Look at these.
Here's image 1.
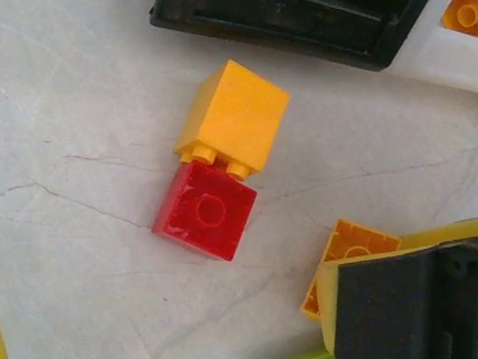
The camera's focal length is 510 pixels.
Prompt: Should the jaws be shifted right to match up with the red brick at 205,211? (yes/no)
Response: No

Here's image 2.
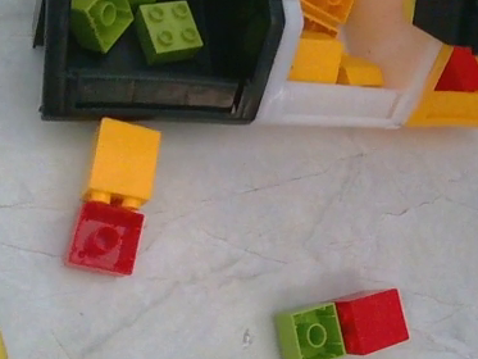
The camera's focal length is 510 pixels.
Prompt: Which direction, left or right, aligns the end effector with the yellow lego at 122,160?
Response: Left, no doubt.

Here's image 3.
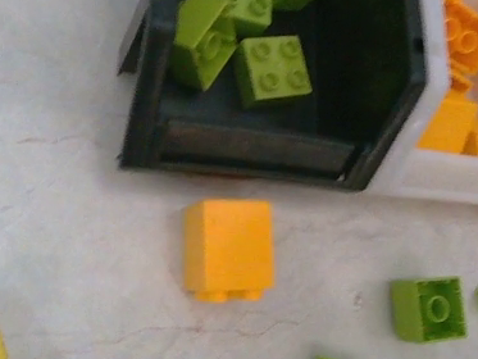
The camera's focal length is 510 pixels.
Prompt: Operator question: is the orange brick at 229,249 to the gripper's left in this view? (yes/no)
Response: Yes

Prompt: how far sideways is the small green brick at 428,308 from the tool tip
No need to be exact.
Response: Should be 4 inches to the right.

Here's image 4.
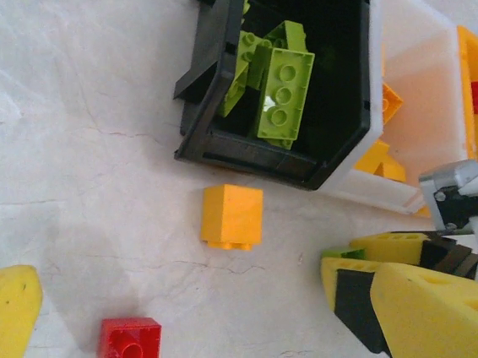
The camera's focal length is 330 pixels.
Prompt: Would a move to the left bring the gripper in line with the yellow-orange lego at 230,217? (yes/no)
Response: No

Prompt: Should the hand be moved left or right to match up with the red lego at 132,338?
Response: Left.

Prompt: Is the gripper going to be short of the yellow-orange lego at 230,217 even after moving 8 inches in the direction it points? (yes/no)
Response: No

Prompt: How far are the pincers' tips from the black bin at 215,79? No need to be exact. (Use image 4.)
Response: Around 5 inches, I'd say.

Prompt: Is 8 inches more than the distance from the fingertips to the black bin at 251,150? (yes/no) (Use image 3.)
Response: Yes

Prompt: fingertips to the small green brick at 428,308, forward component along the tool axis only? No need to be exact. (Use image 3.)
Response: The small green brick at 428,308 is 5 inches ahead.

